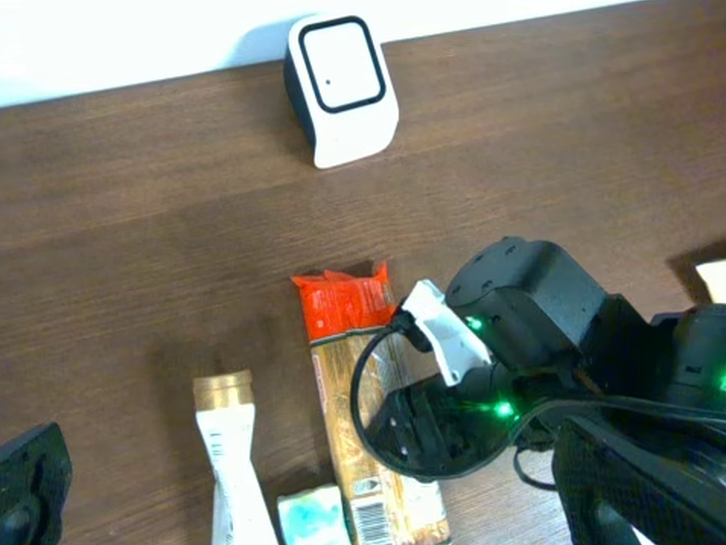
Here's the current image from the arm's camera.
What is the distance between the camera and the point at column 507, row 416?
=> 31.0cm
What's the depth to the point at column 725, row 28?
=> 73.6cm
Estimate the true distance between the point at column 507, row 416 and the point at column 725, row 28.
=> 73.4cm
